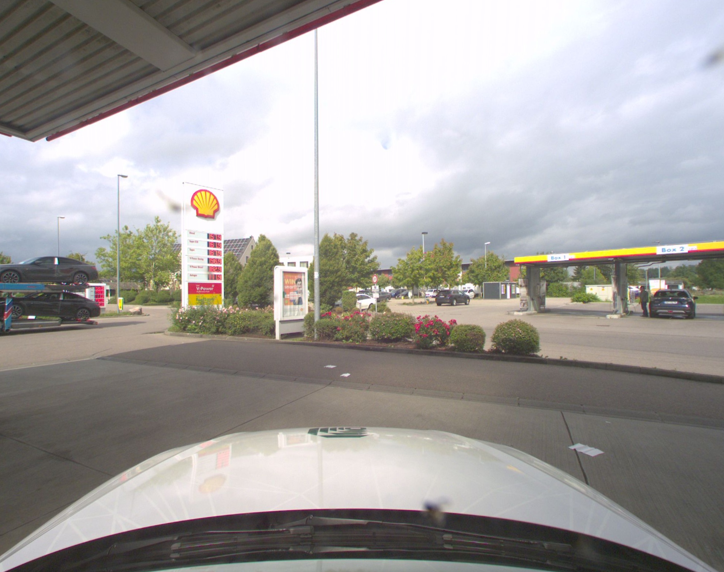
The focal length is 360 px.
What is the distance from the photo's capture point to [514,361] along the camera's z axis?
8179 mm

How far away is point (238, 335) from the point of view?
13165mm

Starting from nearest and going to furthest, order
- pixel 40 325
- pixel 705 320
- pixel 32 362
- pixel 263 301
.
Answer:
pixel 32 362
pixel 40 325
pixel 705 320
pixel 263 301

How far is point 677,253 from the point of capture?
2142 centimetres

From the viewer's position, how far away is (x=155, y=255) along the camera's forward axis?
5916 centimetres

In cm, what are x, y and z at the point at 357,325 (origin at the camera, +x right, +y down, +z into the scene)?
(-17, 120, 1106)

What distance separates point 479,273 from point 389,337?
1737 inches

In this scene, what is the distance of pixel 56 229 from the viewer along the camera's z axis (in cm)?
4396

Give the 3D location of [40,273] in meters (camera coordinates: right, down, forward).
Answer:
(-15.31, -0.60, 15.77)

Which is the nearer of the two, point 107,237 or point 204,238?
point 204,238

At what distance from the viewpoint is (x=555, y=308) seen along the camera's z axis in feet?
97.4

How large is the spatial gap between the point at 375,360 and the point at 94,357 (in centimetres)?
790

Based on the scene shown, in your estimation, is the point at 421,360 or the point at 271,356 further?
the point at 271,356

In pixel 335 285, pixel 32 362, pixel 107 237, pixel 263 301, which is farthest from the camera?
pixel 107 237

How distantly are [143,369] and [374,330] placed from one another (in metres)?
6.06

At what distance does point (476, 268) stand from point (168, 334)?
45.8 meters

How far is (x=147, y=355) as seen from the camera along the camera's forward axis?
9.30 metres

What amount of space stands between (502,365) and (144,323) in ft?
69.1

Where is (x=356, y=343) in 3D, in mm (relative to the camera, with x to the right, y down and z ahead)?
(-209, 1675, 10611)

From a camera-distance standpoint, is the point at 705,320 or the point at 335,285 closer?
the point at 705,320

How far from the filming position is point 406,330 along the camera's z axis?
10469mm

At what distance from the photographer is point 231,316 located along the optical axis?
44.2ft

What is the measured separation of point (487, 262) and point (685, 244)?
38109 millimetres
